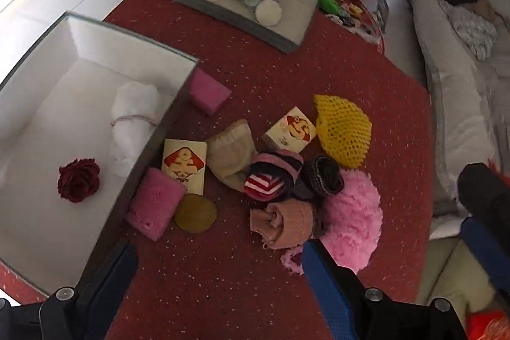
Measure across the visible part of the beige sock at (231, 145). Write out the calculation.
Real size ~ 8.0 cm
Edges: (219, 181), (241, 118)
Size in the image = sqrt((241 - 219)**2 + (181 - 118)**2) = 67 px
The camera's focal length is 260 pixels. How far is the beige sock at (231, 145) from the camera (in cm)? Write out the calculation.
Distance from the camera = focal length * real size / size in the image = 260 * 8.0 / 67 = 31.0 cm
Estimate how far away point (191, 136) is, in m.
0.342
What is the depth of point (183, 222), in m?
0.298
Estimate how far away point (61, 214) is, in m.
0.273
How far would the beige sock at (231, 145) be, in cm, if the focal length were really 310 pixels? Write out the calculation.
Distance from the camera = focal length * real size / size in the image = 310 * 8.0 / 67 = 37.0 cm
